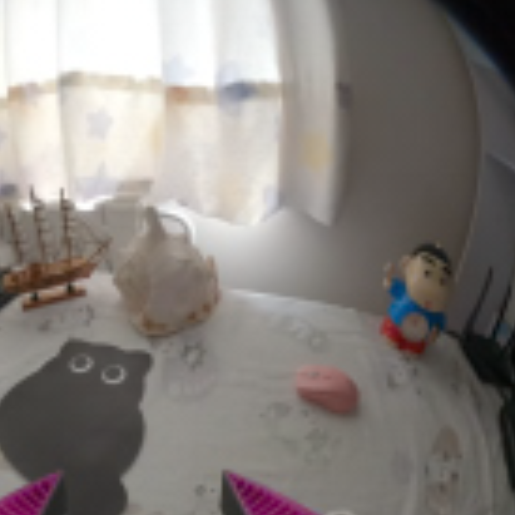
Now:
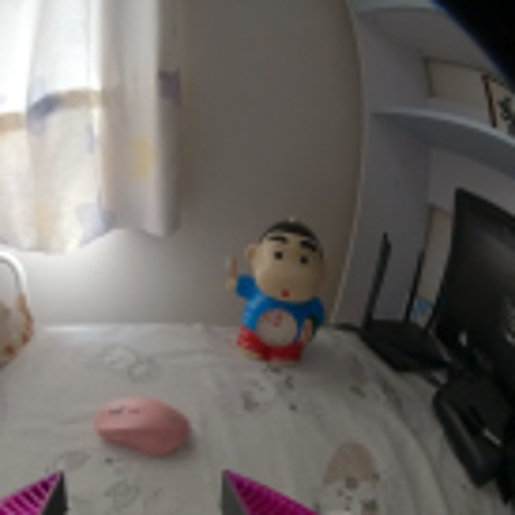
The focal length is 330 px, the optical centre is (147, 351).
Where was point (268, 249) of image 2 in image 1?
[420, 266]
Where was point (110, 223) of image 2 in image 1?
[280, 203]
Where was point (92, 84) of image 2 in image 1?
[276, 77]
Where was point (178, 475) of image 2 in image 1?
[350, 430]
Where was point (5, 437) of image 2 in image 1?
[222, 386]
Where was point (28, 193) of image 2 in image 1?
[214, 165]
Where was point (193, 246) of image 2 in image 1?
[343, 234]
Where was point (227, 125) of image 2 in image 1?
[380, 137]
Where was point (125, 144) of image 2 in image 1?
[300, 136]
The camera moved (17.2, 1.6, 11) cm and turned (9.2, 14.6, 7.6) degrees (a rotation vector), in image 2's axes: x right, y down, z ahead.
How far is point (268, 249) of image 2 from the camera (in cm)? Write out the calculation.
In image 1: (420, 266)
Lens distortion: too large to triangulate
Depth by eye ≈ 43.1 cm
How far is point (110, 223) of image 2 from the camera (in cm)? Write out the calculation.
In image 1: (280, 203)
Lens distortion: too large to triangulate
Depth by eye ≈ 69.7 cm
